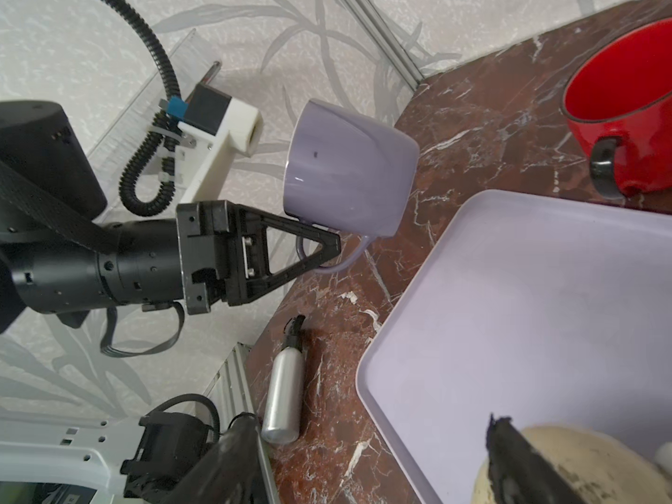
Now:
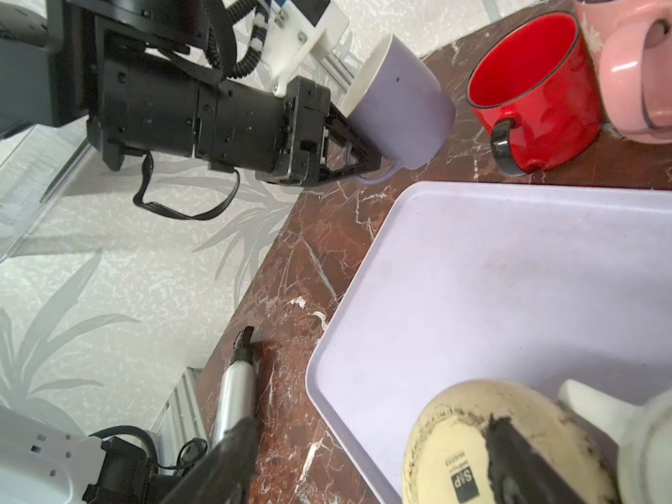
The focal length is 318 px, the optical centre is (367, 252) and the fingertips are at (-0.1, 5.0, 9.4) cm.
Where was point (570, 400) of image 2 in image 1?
out of view
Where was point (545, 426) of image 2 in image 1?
[652, 500]
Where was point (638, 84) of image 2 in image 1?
out of view
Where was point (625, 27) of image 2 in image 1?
out of view
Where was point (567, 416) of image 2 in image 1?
out of view
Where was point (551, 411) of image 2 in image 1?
[656, 481]
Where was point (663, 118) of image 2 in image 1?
out of view
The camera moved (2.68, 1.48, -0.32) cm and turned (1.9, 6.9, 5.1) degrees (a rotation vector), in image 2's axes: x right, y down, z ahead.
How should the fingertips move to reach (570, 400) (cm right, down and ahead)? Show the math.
Same point in image 1: out of view, so can't triangulate
Depth by eye: about 15.4 cm
Right of the camera: about 9.9 cm
Down from the camera: about 6.7 cm
From the fingertips = (right, down, depth) - fingertips = (9.9, 6.7, 15.4) - (-0.1, 5.0, 9.4) = (10.0, 1.7, 6.0) cm
Between the fingers? no
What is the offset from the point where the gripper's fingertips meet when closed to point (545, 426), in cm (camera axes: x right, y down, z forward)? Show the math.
Same point in image 1: (652, 500)
Lens distortion: small
Corrected for the turn = (652, 500) rotated by (-1.9, -6.9, -5.1) degrees = (614, 469)
Shift in x = 614 - 545 = 69 px
Pixels from centre = 614 - 367 = 247 px
Depth = (focal length * move right - pixels from centre * move ahead) / shift = (318 * 2.68 - 247 * (-0.32)) / 69 = (852.24 - (-79.04)) / 69 = 931.28 / 69 = 13.5 cm
Right of the camera: about 7.6 cm
Down from the camera: about 7.0 cm
From the fingertips = (right, down, depth) - fingertips = (7.6, 7.0, 13.5) - (-0.1, 5.0, 9.4) = (7.7, 2.0, 4.1) cm
Between the fingers? no
